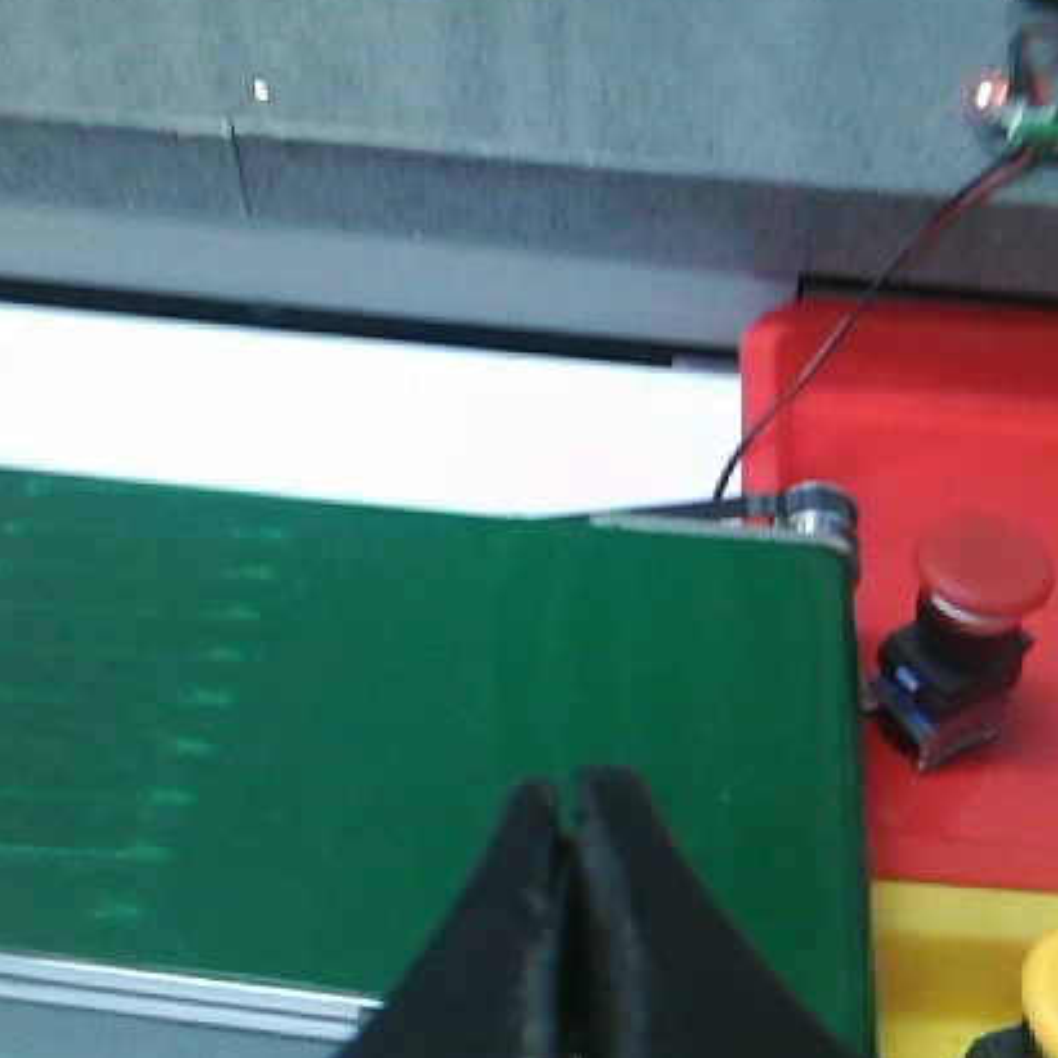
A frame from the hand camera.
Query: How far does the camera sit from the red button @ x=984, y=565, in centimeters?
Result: About 35.7 cm.
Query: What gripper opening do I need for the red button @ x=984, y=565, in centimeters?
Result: About 3.8 cm.
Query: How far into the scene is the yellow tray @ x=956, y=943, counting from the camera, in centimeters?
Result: About 33.1 cm.
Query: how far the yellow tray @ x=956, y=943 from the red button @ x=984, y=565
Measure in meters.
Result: About 0.102 m.
